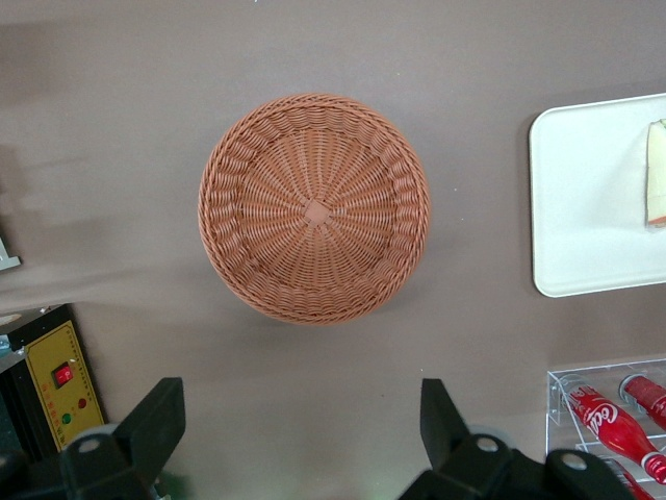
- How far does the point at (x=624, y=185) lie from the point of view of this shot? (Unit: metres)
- Estimated at 0.564 m.
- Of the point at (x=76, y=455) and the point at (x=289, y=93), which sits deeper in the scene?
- That's the point at (x=289, y=93).
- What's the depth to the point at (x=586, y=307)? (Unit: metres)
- 0.604 m or so.
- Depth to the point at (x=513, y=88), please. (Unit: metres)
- Around 0.538 m.
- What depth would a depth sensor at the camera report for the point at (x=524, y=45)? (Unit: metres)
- It's about 0.527 m away.
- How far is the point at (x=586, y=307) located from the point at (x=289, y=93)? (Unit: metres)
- My estimate is 0.533 m.
